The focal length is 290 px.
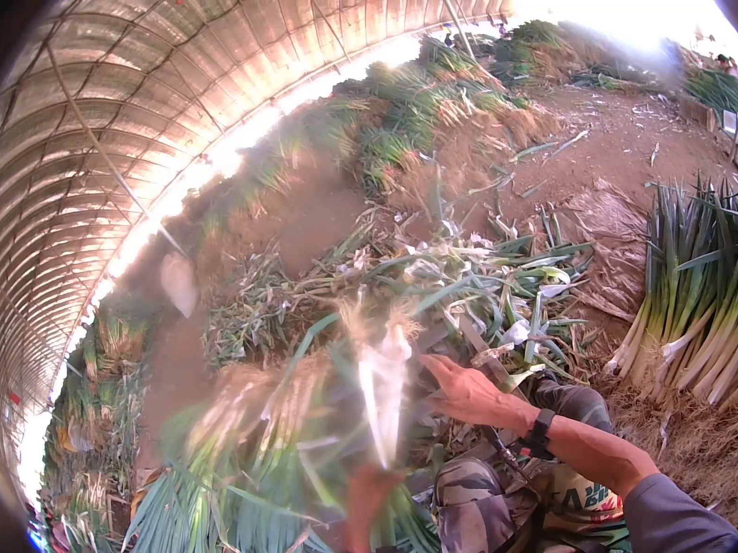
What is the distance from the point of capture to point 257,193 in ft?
7.536

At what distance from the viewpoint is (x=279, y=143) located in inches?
87.06

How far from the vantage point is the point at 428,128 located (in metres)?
1.623

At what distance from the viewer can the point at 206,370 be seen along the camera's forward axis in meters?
1.654

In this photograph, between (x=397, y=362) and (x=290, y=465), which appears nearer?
(x=397, y=362)

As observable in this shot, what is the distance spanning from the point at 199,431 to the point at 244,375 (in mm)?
249

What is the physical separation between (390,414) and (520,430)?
23.9cm

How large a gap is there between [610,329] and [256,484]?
117.4 centimetres

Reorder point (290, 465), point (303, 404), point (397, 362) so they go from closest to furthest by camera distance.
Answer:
1. point (397, 362)
2. point (290, 465)
3. point (303, 404)

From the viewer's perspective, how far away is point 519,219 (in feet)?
3.905

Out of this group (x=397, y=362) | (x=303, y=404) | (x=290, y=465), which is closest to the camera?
(x=397, y=362)

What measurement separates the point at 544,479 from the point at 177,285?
2.906m

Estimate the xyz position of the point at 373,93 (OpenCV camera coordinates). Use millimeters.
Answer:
(15, -1600, 2115)

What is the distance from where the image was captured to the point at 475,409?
0.355 meters

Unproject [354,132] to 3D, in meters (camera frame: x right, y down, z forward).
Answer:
(-0.132, -1.202, 2.151)

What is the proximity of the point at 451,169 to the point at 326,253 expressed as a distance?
2.871ft

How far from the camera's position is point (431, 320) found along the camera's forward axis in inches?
33.60

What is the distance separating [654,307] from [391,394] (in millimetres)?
830

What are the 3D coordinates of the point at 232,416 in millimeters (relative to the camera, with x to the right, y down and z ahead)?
(-415, 413, 705)

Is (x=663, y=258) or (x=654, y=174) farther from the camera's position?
(x=654, y=174)

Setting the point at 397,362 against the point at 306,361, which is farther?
the point at 306,361

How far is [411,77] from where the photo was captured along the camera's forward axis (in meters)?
1.752

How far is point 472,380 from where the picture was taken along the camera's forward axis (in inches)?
14.82
